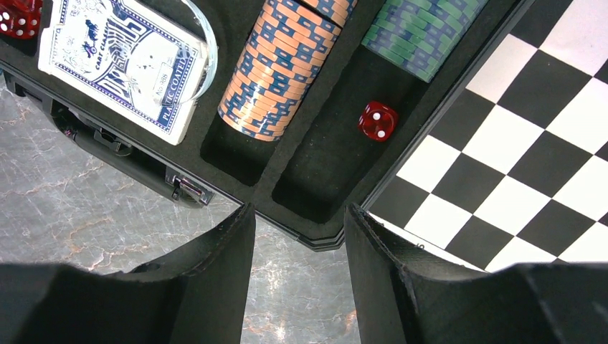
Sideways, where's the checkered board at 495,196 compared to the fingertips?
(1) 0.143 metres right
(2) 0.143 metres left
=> 1
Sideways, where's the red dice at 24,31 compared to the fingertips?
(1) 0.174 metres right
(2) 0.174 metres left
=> 2
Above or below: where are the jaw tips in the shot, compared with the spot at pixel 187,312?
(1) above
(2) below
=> 1
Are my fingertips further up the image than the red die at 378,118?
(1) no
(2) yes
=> 1
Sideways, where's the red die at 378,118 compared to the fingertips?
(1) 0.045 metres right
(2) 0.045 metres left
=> 1
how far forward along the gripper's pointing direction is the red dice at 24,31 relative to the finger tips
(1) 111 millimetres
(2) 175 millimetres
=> 1
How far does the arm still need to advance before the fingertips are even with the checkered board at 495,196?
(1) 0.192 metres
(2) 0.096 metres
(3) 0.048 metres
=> 3
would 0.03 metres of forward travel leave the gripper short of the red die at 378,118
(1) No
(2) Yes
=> 2
